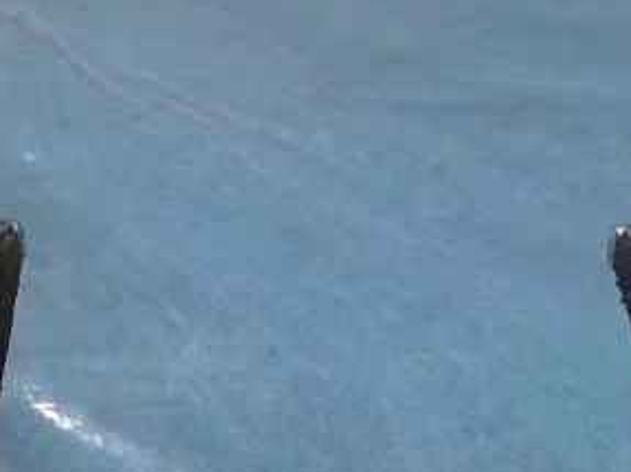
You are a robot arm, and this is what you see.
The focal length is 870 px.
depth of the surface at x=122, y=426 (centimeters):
16.1
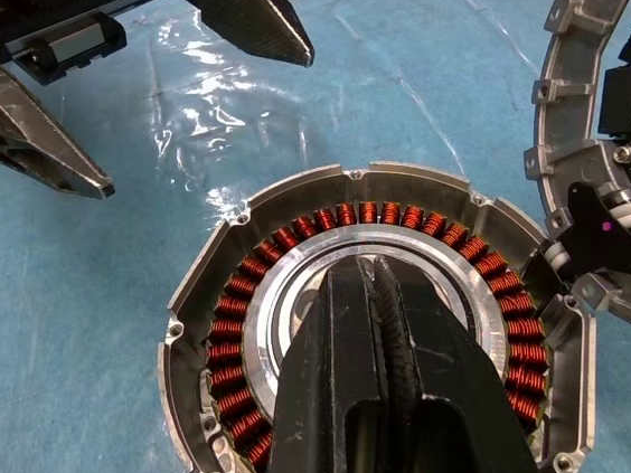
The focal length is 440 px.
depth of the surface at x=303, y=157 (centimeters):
17.1
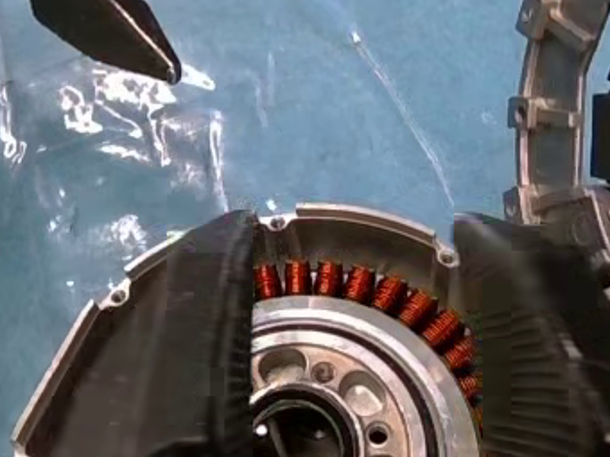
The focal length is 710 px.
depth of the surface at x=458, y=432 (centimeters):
11.4
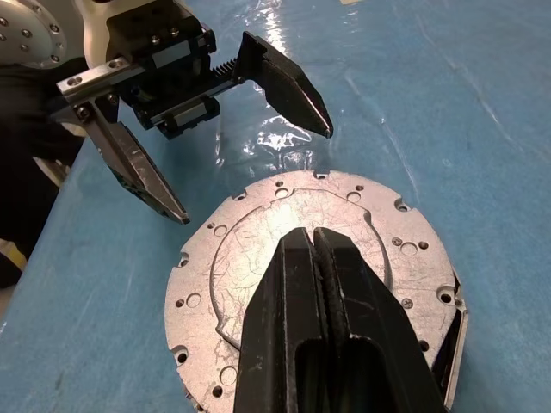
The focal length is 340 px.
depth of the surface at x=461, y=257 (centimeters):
14.5
